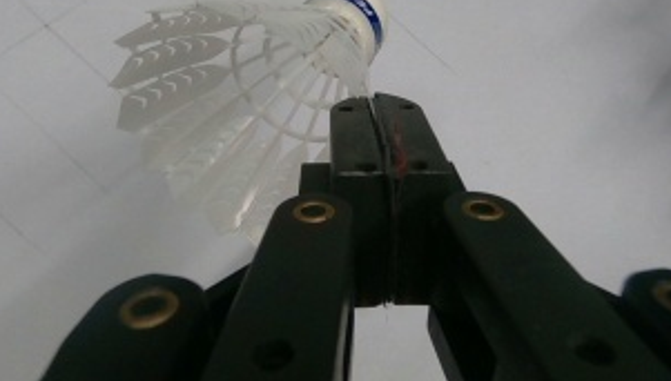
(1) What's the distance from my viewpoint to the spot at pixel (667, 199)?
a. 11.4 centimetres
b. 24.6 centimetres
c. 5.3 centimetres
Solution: b
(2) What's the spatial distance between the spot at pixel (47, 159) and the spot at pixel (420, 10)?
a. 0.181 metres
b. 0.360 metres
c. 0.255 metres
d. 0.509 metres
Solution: a
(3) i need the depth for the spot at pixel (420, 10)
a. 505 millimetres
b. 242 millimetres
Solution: b
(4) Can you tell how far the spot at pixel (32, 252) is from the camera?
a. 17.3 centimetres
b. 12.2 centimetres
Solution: a
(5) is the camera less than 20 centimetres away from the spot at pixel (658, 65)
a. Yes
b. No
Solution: b
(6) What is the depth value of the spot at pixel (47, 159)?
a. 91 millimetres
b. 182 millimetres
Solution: b
